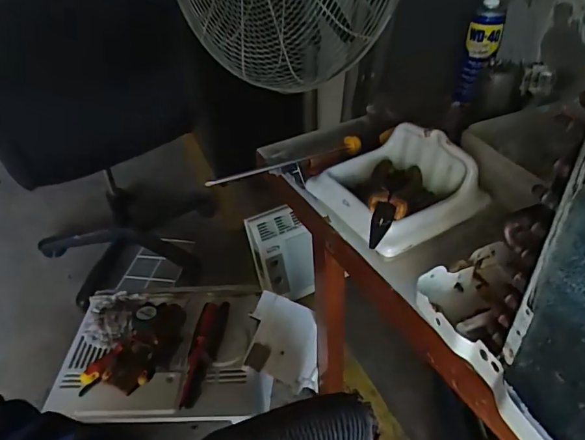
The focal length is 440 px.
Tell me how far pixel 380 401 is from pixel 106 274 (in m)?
0.98

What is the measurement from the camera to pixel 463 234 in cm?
48.5

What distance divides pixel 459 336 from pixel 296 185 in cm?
28.9

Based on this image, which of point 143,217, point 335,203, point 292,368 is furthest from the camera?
point 143,217

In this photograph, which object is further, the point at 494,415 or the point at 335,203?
the point at 335,203

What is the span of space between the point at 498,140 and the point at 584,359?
14.25 inches

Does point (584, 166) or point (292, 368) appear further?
point (292, 368)

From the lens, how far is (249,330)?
98.8 cm

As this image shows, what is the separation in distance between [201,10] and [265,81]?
0.754 feet

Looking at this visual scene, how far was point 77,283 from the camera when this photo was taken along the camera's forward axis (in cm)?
146.2

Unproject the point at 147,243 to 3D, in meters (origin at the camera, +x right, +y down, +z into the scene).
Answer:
(-0.515, 0.082, 1.554)

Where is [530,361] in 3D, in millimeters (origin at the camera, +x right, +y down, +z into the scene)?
(153, 91, 282)

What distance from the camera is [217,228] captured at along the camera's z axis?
5.598 feet

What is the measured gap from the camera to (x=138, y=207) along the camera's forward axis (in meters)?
1.68

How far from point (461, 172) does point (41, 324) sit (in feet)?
4.52

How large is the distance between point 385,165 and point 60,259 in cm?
140.0

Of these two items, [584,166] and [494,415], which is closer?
[584,166]

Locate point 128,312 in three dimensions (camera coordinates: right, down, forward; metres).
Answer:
(-0.371, 0.209, 0.990)

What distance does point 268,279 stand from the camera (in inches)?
52.06

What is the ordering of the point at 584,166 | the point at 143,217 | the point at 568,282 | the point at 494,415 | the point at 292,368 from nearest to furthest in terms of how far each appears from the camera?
the point at 584,166
the point at 568,282
the point at 494,415
the point at 292,368
the point at 143,217

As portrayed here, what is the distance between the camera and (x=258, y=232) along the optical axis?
125.1 centimetres

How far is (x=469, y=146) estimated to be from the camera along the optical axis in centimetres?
50.6

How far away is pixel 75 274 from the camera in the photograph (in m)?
1.49
